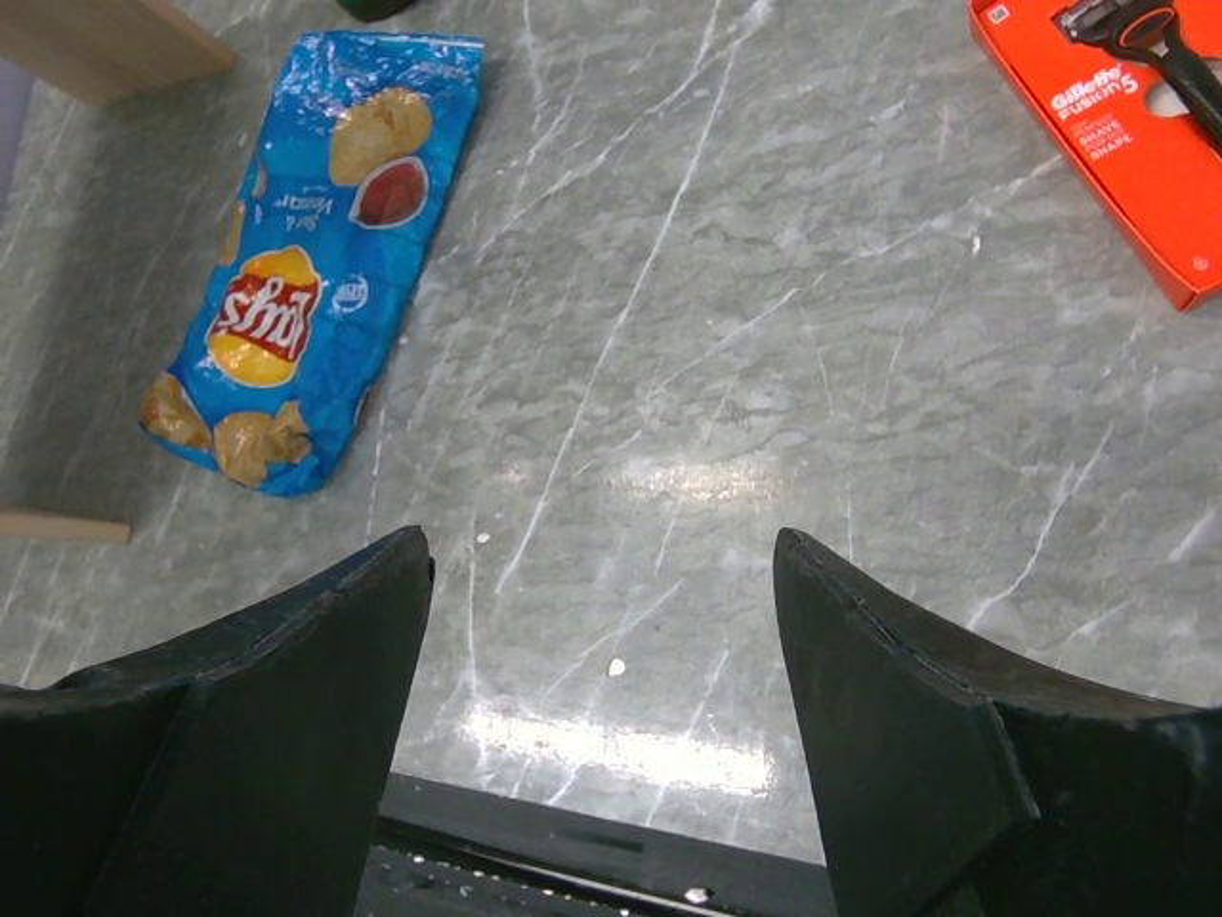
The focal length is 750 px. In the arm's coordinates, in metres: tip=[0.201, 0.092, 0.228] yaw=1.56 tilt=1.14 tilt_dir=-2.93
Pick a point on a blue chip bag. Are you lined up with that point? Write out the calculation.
Blue chip bag: at (340, 199)
Spot straight below the gripper: (823, 590)
Error right in the image ≈ -0.291 m
Error up in the image ≈ 0.253 m
Image right, in the arm's axes = (cos(yaw), sin(yaw)) = (cos(1.56), sin(1.56)) = (0.011, 1.000)
Image up, in the arm's axes = (-sin(yaw), cos(yaw)) = (-1.000, 0.011)
Move = error right × image right + error up × image up = -0.291 × (0.011, 1.000) + 0.253 × (-1.000, 0.011) = (-0.256, -0.288) m
Target = tip + move = (0.201, 0.092) + (-0.256, -0.288) = (-0.055, -0.196) m
Length of the move = √((-0.256)² + (-0.288)²) = 0.385 m
Lined up (within 0.02 m)? 0.385 ≥ 0.02, so no
